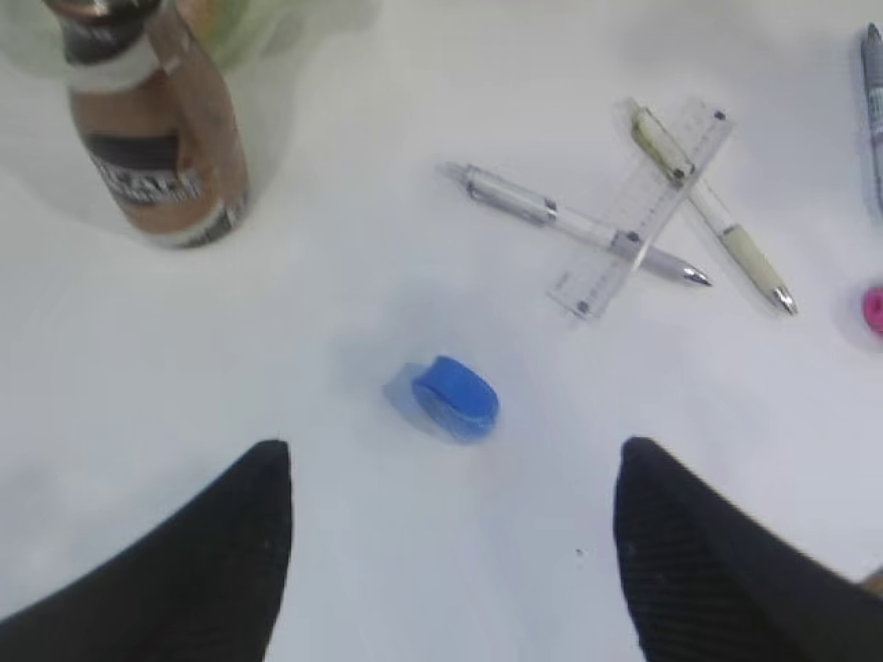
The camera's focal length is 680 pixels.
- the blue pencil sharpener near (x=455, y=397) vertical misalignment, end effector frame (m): 0.059 down
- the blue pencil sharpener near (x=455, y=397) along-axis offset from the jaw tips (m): 0.141
